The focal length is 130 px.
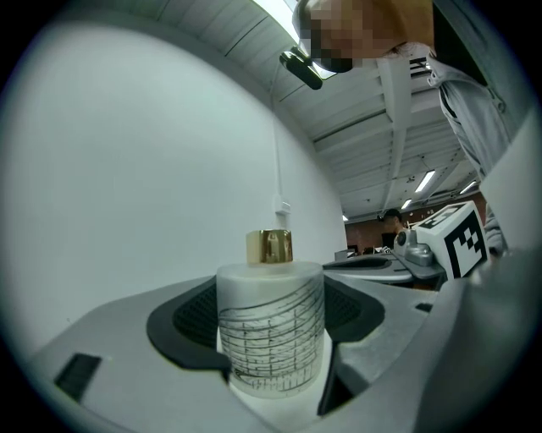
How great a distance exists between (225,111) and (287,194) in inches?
21.63

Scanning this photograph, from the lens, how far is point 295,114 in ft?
3.948

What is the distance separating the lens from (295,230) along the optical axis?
73.8 cm

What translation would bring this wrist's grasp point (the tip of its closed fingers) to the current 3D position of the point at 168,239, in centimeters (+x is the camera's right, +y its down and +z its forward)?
(-27.9, 1.1, 17.2)

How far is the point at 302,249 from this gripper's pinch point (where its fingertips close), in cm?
69.7

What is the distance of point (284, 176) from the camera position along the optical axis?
76.0 cm

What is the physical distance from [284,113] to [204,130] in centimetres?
97.1

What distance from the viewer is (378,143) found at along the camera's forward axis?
1.404 meters

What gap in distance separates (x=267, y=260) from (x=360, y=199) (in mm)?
4394

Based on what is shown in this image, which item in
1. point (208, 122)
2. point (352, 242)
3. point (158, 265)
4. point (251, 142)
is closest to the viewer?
point (158, 265)

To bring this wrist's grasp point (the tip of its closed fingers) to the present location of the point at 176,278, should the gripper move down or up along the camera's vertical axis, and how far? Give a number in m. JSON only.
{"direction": "down", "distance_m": 0.115}

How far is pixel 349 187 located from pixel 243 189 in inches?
121.05

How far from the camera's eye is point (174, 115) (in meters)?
0.315

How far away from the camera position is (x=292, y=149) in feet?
3.078

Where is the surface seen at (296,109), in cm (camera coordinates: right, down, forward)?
(28.1, -115.5, 114.0)

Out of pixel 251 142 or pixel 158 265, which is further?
pixel 251 142

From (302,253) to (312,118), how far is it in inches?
57.97

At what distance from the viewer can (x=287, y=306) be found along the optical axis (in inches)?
2.16

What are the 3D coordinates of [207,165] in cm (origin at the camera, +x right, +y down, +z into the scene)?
(-21.9, -17.6, 40.3)

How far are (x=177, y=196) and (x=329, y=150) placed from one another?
1.876 metres

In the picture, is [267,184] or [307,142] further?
[307,142]

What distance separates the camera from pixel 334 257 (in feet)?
4.113

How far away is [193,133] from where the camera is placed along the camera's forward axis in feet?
1.216

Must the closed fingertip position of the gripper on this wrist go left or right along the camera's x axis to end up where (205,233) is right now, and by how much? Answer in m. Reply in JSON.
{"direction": "left", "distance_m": 0.207}

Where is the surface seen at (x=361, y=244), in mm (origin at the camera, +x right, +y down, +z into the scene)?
(4212, 1370, 5175)

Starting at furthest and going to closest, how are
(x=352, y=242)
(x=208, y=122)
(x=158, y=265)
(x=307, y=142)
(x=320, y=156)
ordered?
(x=352, y=242) > (x=320, y=156) > (x=307, y=142) > (x=208, y=122) > (x=158, y=265)

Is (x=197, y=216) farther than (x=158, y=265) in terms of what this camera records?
Yes
